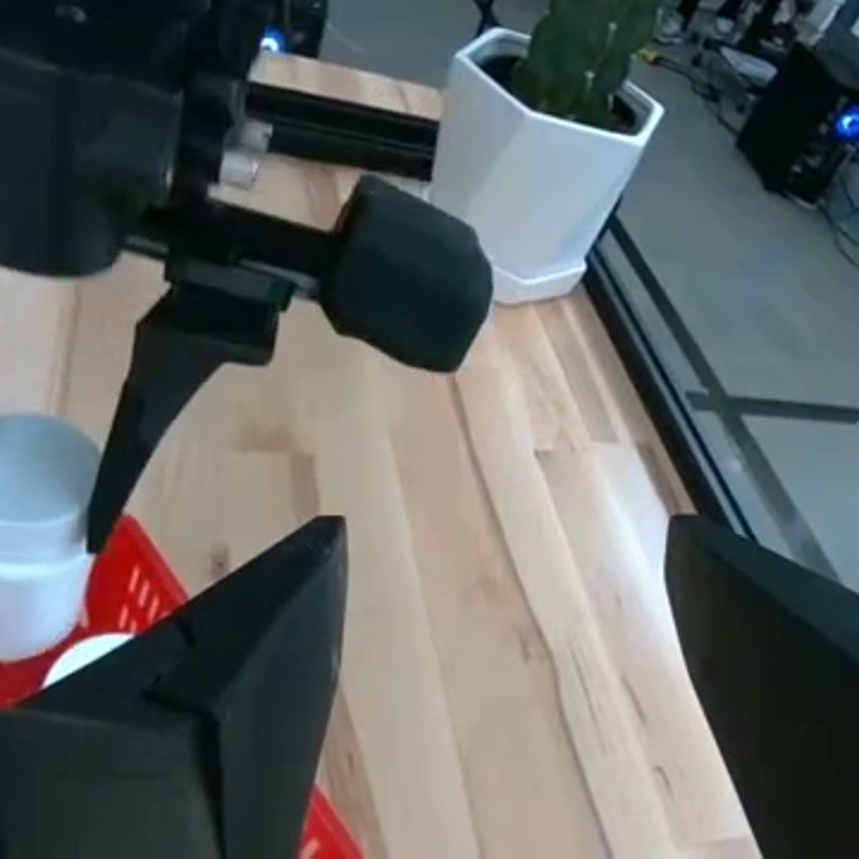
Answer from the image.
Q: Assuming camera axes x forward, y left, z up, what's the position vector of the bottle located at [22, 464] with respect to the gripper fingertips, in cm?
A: (8.5, 11.8, 0.9)
